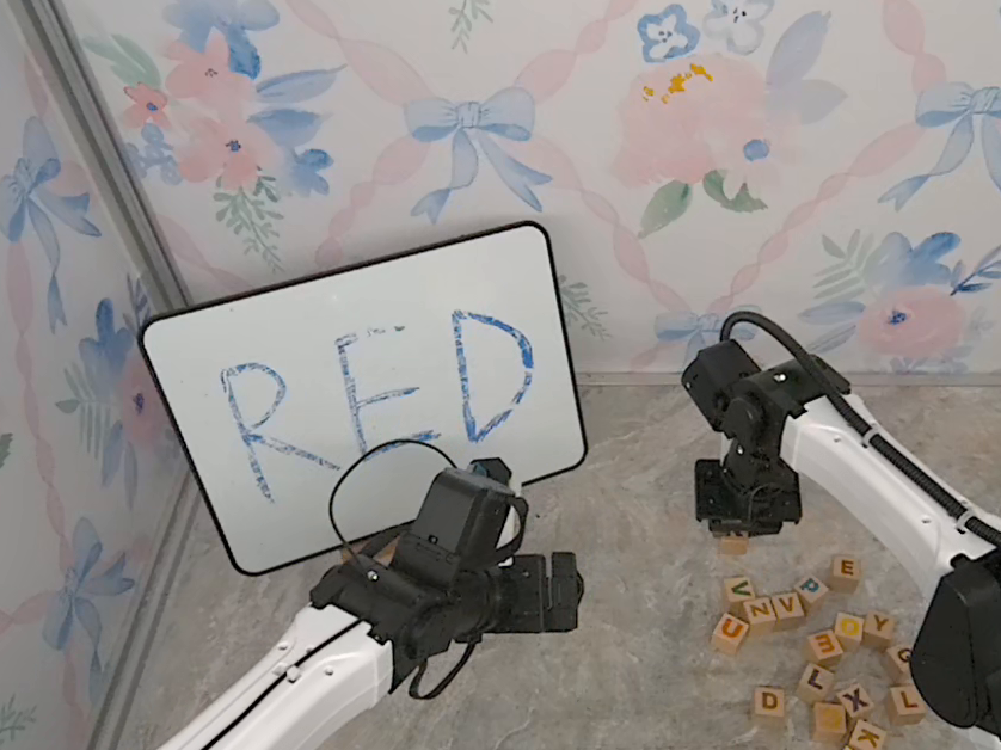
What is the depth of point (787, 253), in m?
1.117
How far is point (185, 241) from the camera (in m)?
1.096
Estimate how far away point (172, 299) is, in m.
1.126
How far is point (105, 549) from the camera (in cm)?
101.1
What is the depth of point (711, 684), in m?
0.955
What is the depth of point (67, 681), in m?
0.939
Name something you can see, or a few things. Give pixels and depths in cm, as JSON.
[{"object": "wooden letter block D", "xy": [768, 699], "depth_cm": 91.5}, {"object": "wooden letter block U", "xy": [729, 634], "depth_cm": 96.1}]
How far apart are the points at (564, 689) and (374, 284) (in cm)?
46.3
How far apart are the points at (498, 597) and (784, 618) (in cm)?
39.3
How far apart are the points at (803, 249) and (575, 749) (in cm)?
66.0
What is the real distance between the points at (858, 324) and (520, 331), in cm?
49.9
